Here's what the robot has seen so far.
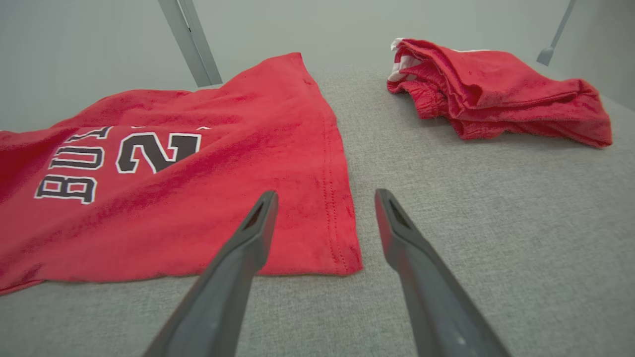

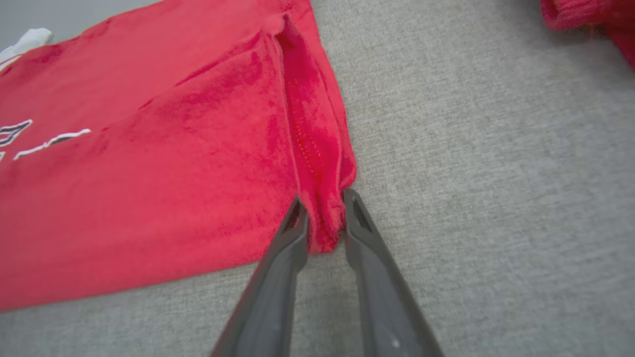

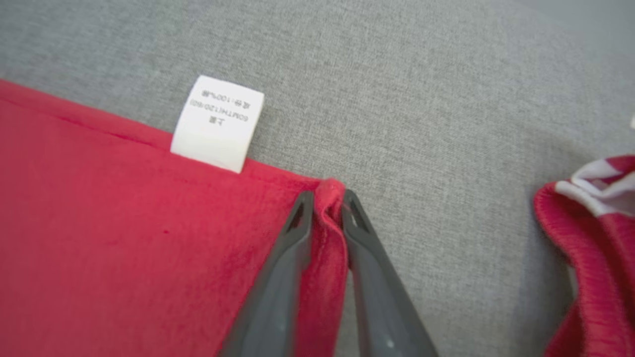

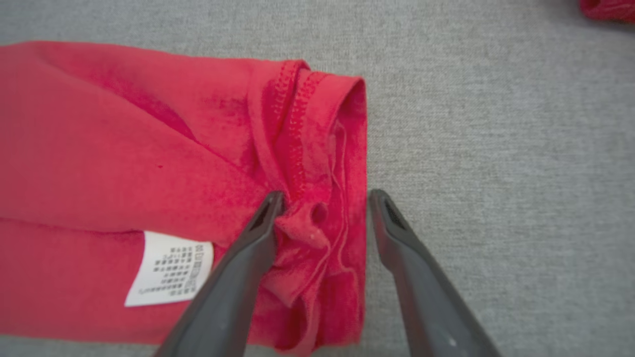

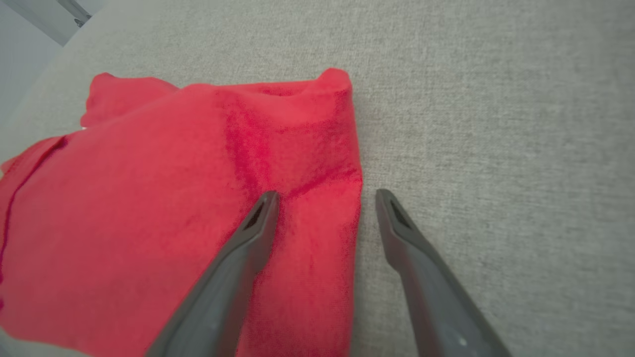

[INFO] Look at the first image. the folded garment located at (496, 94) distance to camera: 6.8 inches
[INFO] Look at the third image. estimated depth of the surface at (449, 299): 3.9 inches
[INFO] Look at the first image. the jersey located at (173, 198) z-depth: 7.6 inches
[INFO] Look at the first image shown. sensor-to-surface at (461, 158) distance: 7.8 inches
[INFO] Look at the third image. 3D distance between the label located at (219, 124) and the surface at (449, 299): 4.5 inches
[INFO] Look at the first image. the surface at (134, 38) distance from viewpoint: 23.1 inches
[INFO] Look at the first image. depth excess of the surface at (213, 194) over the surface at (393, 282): 2.0 inches
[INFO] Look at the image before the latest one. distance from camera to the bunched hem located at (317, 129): 3.4 inches
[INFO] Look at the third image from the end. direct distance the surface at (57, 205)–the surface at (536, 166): 8.2 inches
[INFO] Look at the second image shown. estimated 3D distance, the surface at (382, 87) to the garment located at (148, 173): 4.8 inches
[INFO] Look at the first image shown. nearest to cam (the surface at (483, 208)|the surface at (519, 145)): the surface at (483, 208)
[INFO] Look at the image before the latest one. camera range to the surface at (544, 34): 4.4 inches
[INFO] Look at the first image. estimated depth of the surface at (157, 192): 7.5 inches
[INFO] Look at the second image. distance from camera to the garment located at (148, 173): 4.6 inches
